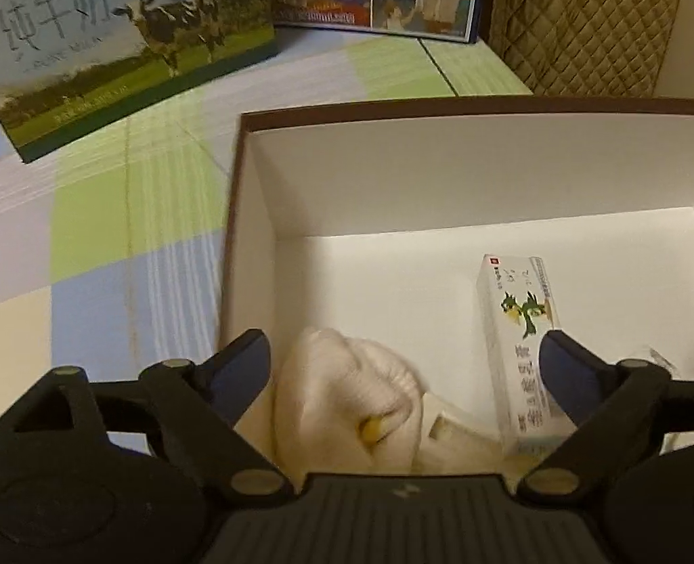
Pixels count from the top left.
camera to the checked bench located at column 47, row 258 distance pls
Measure in inches. Number only.
Answer:
13.8
How far does the spot at column 678, row 275 lie from the point of view of this shot in inches? Number only.
Answer:
12.5
Distance of the spot at column 163, row 217 from the lens in inches? Number only.
Answer:
14.4
Distance of the spot at column 691, row 87 from the lens in inches? Number only.
Answer:
26.5
What's the depth of the spot at column 372, row 556 in this frame in inches? Number only.
Answer:
2.1
how far apart the spot at column 163, row 217 and the checked bench located at column 47, row 258
Measure in inches. Number only.
Answer:
4.1
Measure the straight-line distance from the spot at column 168, row 162 to the spot at column 367, row 84. Measure in inches. Number only.
Answer:
7.5
